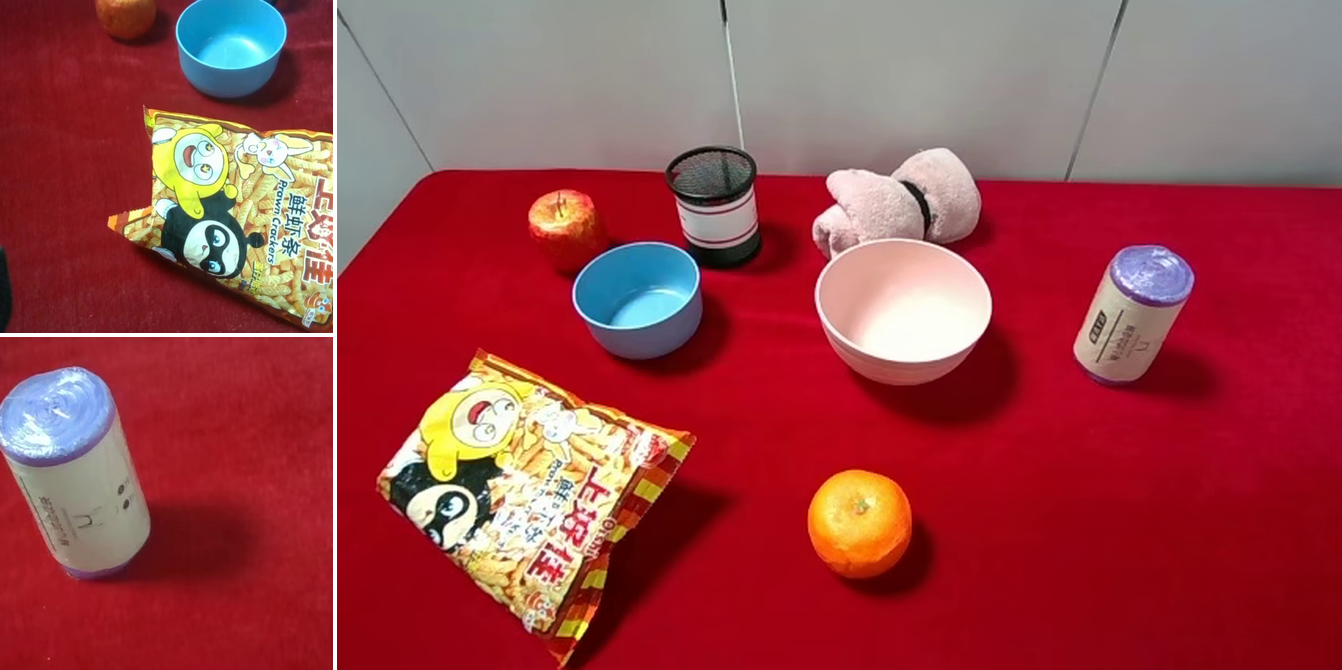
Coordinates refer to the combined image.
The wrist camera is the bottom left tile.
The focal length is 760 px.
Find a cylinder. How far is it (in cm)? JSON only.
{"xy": [74, 471], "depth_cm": 38.4}
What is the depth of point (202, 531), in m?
0.473
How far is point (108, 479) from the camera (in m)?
0.401
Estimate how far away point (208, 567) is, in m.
0.455
